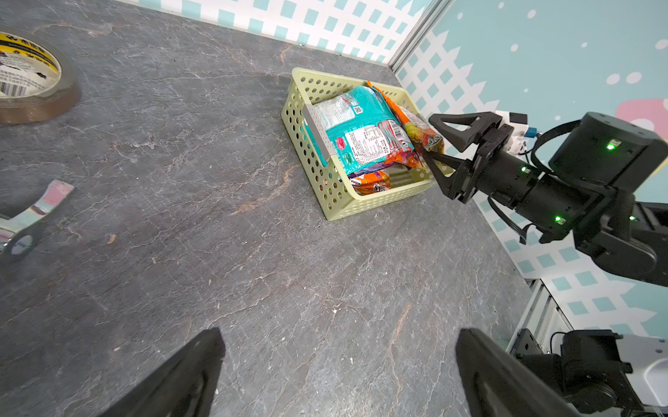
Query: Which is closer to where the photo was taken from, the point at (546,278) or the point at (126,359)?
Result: point at (126,359)
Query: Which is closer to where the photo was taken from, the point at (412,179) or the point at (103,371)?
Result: point at (103,371)
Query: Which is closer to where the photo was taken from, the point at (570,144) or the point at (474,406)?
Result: point at (474,406)
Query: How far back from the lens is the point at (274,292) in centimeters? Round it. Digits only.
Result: 28
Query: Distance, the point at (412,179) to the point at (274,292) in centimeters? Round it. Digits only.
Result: 38
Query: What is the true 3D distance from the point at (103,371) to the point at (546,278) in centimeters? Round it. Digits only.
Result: 86
